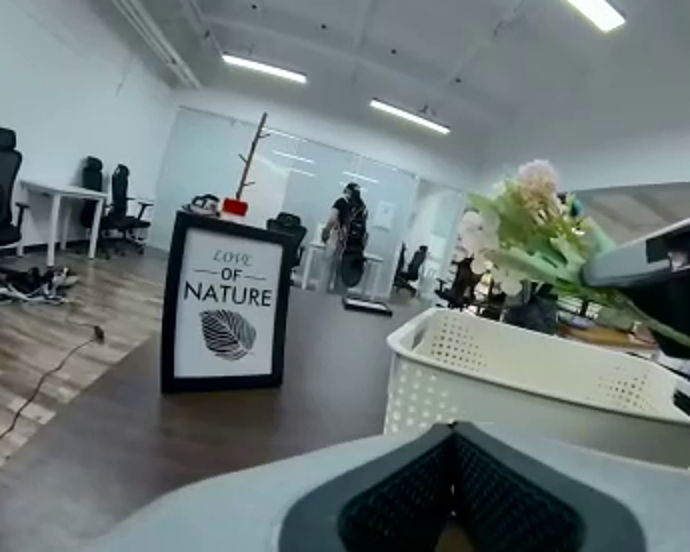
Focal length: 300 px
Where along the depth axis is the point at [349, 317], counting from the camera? 33.4 inches
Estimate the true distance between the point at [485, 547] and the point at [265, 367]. 14.9 inches
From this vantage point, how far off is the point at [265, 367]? 16.3 inches
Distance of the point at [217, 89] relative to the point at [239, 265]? 228.2 inches
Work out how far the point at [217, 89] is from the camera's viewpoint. 189.7 inches
